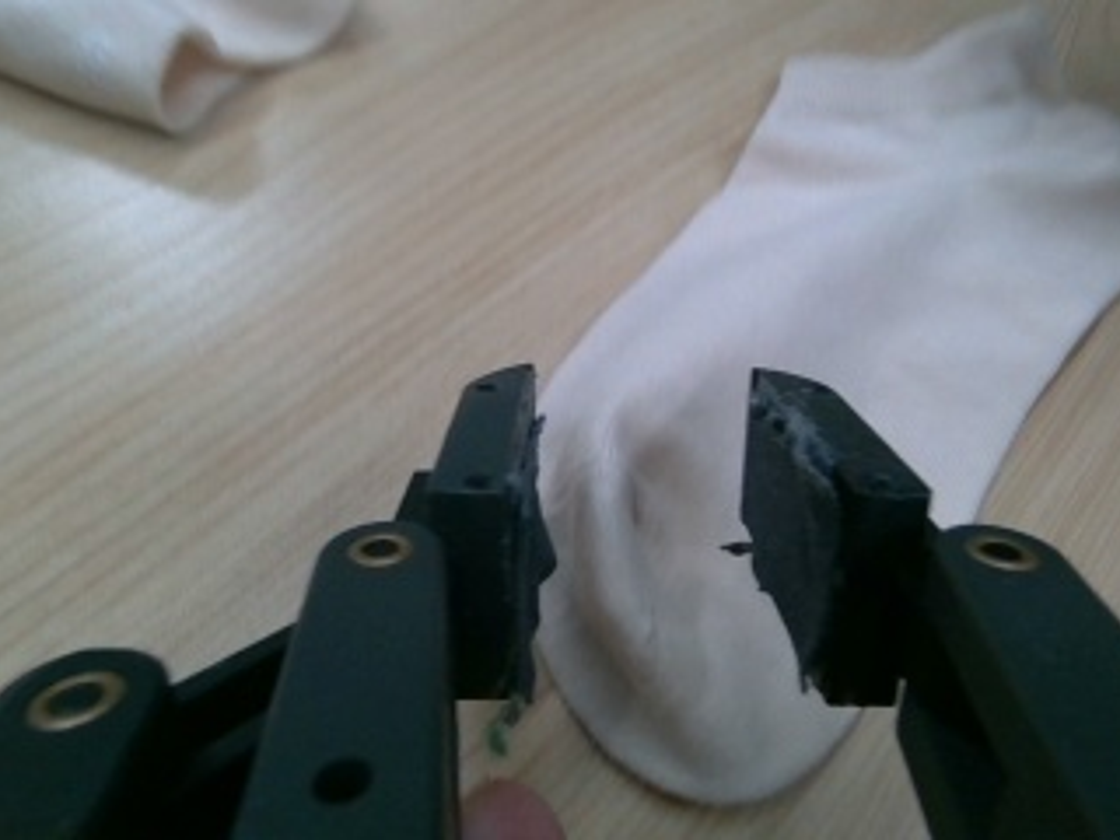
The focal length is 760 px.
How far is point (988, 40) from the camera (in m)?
0.191
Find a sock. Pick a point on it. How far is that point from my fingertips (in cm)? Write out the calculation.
Where the fingertips would meet: pixel (632, 470), depth: about 11.4 cm
Sock: pixel (946, 208), depth: about 16.5 cm
Ahead = object depth - fingertip depth = 16.5 - 11.4 = 5.1 cm
Right of the fingertips: about 7.3 cm
Down from the fingertips: about -5.4 cm
Total distance = sqrt(ahead^2 + right^2 + down^2) = sqrt(5.1^2 + 7.3^2 + (-5.4)^2) = 10.4 cm
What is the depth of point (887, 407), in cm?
14.0
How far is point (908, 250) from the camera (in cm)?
15.7
